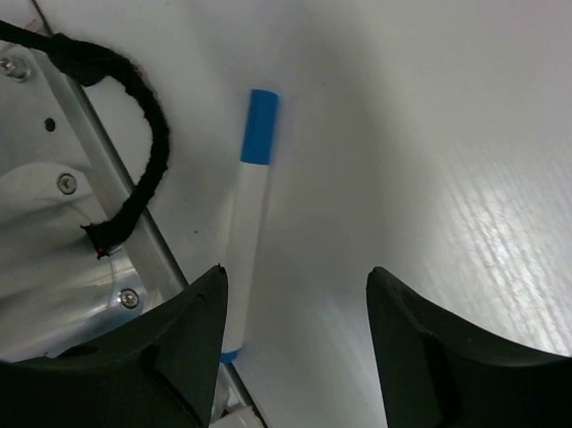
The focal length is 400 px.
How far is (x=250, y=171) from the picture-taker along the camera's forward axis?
0.17m

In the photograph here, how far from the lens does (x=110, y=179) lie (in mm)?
189

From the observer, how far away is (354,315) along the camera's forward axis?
17.3 centimetres

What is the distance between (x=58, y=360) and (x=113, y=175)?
0.14 metres

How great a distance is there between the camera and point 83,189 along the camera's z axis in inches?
7.13

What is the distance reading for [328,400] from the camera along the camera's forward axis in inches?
7.13

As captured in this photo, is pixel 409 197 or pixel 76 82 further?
pixel 76 82

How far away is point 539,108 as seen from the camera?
144 millimetres

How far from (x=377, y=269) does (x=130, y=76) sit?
137mm

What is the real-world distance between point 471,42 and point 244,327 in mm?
154

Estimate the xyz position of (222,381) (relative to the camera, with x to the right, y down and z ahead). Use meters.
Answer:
(-0.030, 0.080, 0.191)

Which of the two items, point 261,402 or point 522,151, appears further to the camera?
point 261,402

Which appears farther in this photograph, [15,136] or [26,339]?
[15,136]

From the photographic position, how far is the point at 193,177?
0.18 meters

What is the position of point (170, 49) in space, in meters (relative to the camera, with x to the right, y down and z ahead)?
(-0.051, -0.073, 0.180)

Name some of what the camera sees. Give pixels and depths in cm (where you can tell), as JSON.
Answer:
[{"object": "black cable", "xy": [159, 138]}, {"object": "blue cap", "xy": [260, 128], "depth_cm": 16.7}]

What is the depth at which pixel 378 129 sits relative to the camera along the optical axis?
160 mm

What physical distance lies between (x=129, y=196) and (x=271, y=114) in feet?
0.23
